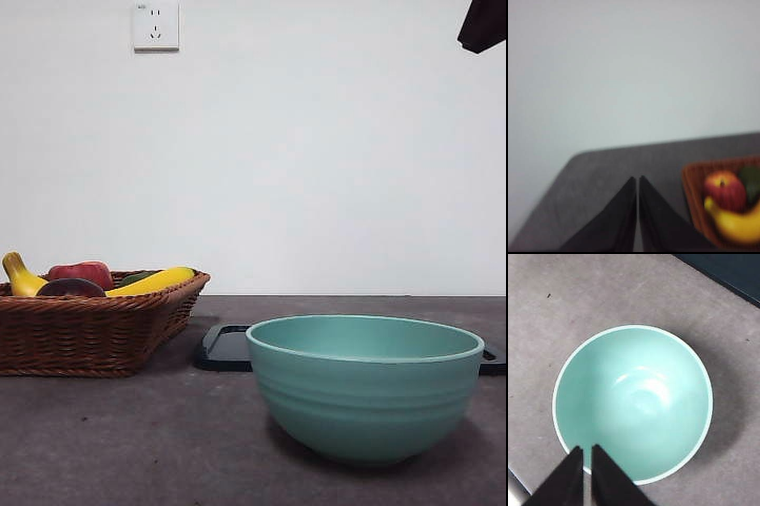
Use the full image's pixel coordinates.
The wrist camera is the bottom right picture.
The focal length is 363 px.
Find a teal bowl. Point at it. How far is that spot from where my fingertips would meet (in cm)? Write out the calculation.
Where the fingertips would meet: at (588, 457), depth ≈ 12.3 cm
Teal bowl: at (631, 404), depth ≈ 31.4 cm
Ahead = object depth − fingertip depth = 31.4 − 12.3 = 19.1 cm
Right of the fingertips ≈ 3.9 cm
Down from the fingertips ≈ 0.0 cm
Distance = √(ahead² + right² + down²) = √(19.1² + 3.9² + 0.0²) = 19.5 cm
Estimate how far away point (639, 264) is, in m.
0.357
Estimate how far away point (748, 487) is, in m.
0.277
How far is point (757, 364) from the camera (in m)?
0.299
